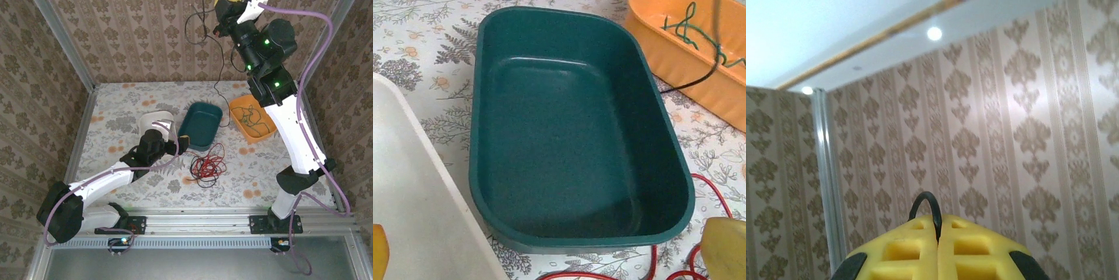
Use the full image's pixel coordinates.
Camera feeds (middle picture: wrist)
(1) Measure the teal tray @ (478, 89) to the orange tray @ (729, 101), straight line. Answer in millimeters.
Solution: Around 278 millimeters.
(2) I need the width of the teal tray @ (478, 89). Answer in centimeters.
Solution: Around 16.3 centimeters.
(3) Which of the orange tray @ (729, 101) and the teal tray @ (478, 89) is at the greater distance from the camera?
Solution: The orange tray.
